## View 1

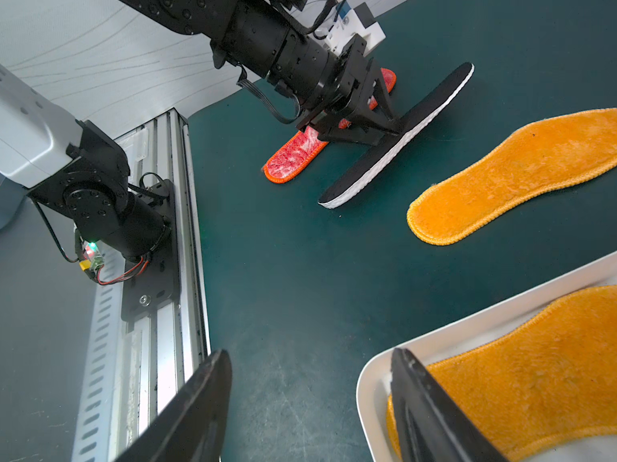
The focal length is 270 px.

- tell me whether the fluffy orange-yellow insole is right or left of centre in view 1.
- right
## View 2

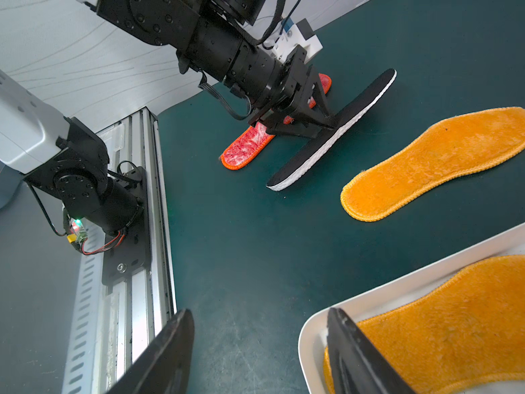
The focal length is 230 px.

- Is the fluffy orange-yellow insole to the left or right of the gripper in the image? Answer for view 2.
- right
